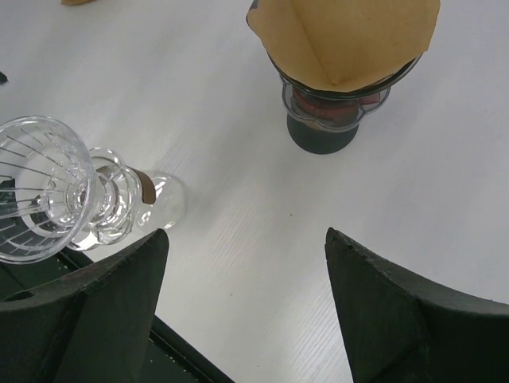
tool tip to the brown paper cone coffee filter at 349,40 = 0.176 m
